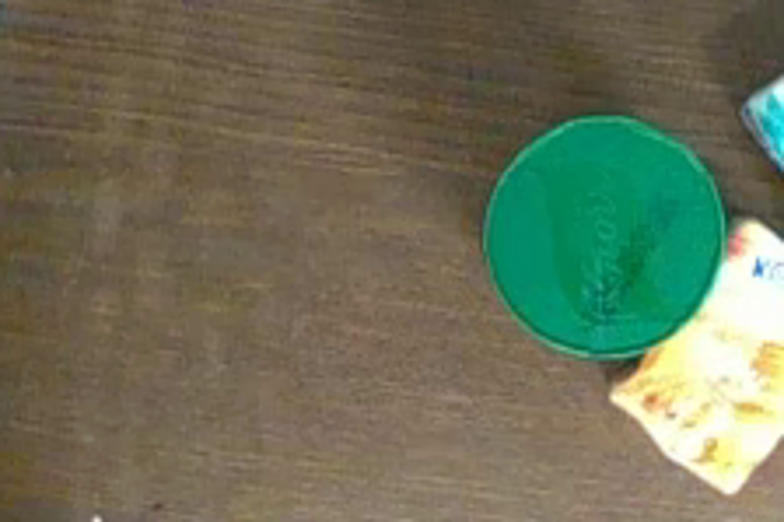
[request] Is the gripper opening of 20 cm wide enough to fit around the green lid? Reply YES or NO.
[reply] YES.
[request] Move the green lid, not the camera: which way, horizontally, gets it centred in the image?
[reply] left
